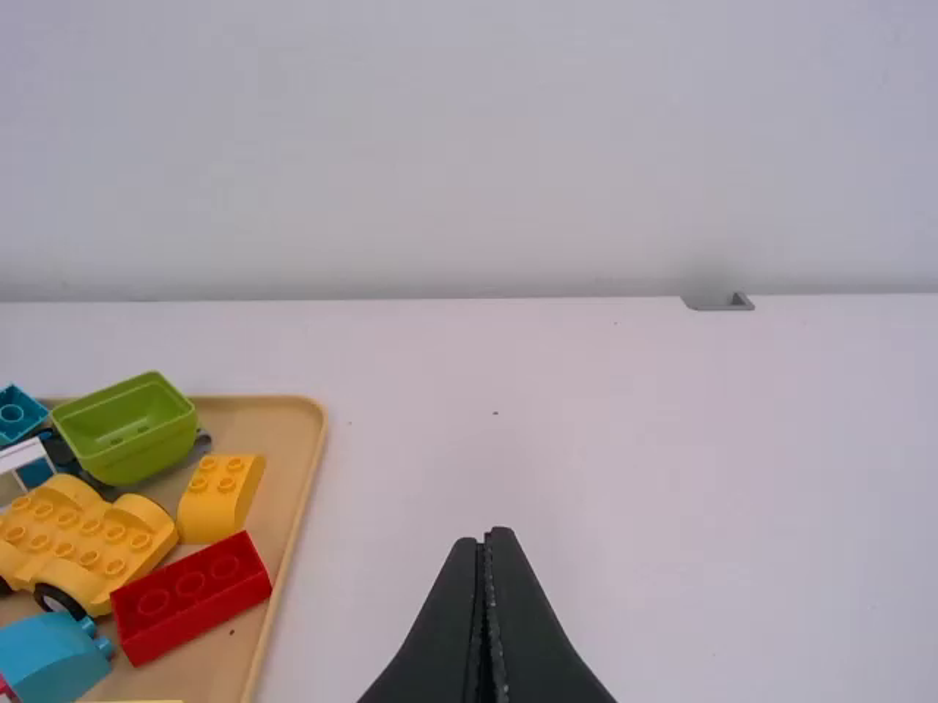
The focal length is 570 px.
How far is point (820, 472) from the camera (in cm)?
36.9
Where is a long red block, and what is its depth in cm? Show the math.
Position in the image: (191, 593)
Endpoints: (172, 564), (206, 632)
Span in pixels = √((206 - 172)² + (632 - 564)²) = 76 px
Real span ≈ 3.7 cm
Distance = focal length × real span / span in pixels = 570 × 3.7 / 76 = 27.8 cm
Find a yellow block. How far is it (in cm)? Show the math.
Position in the image: (214, 501)
Endpoints: (186, 486), (248, 509)
Span in pixels = √((248 - 186)² + (509 - 486)²) = 66 px
Real span ≈ 3.7 cm
Distance = focal length × real span / span in pixels = 570 × 3.7 / 66 = 32.0 cm
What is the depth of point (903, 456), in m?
0.38
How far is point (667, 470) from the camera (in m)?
0.37
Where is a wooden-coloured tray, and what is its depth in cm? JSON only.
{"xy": [287, 454], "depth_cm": 37.9}
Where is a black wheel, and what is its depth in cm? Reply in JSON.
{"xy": [59, 601], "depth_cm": 26.3}
